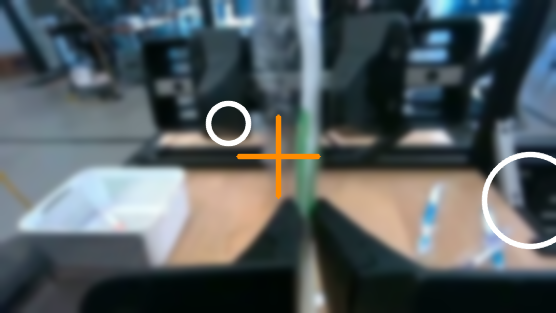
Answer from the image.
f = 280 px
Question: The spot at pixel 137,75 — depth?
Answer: Approx. 172.8 inches

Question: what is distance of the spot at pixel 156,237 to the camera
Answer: Approx. 14.9 inches

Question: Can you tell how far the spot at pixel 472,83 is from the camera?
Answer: Approx. 5.7 inches

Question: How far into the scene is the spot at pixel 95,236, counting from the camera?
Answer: Approx. 14.1 inches

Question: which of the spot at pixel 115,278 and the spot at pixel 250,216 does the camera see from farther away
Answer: The spot at pixel 250,216

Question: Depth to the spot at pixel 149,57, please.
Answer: Approx. 6.6 inches

